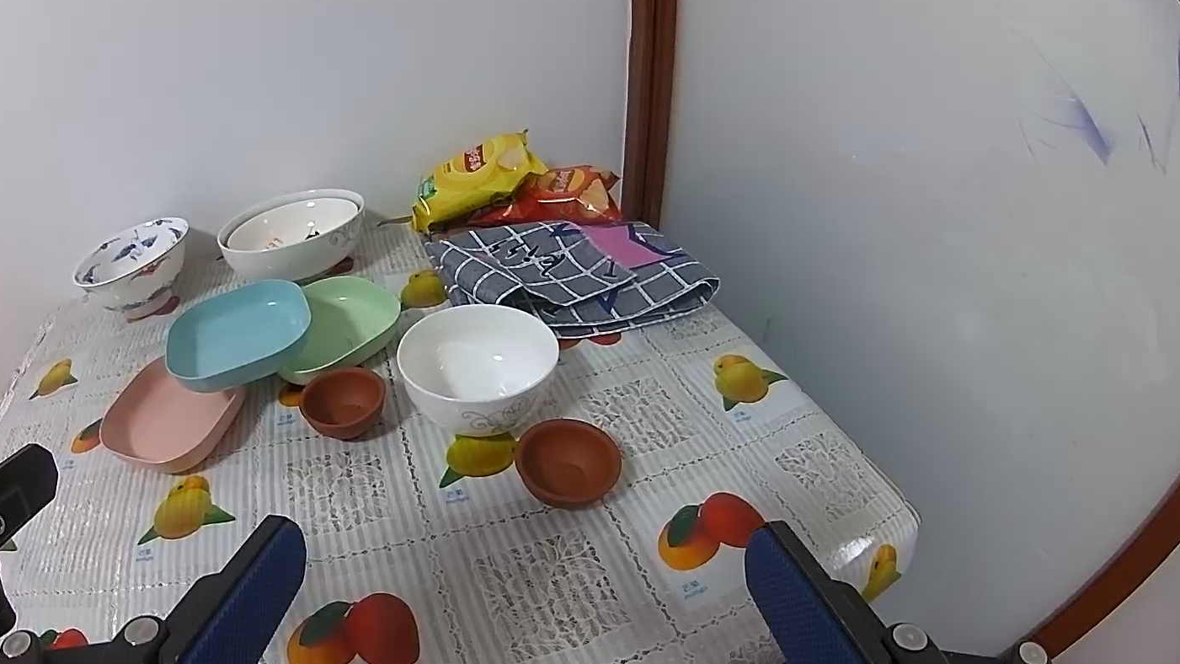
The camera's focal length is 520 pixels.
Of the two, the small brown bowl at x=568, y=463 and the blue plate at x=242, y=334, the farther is the blue plate.
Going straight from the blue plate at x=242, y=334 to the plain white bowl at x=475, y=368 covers 23.2 centimeters.
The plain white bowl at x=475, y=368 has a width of 11.8 centimeters.
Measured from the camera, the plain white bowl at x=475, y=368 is 44.5 centimeters away.
